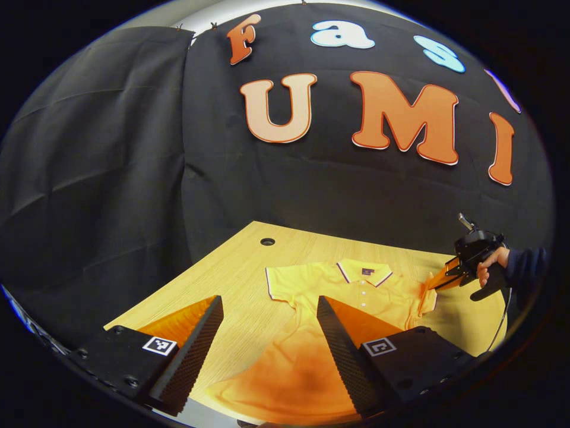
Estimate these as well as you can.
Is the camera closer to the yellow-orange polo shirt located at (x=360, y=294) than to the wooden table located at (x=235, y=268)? Yes
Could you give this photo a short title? Two Grippers at a Work Table
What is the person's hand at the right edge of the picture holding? A black hand-held gripper device
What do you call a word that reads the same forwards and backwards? A word that reads the same in both directions is called a palindrome.
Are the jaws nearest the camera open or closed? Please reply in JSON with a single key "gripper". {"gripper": "open"}
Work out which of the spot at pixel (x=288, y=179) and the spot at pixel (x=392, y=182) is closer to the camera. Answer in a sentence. When the spot at pixel (x=288, y=179) and the spot at pixel (x=392, y=182) are compared by distance to the camera, the closer is the spot at pixel (x=392, y=182).
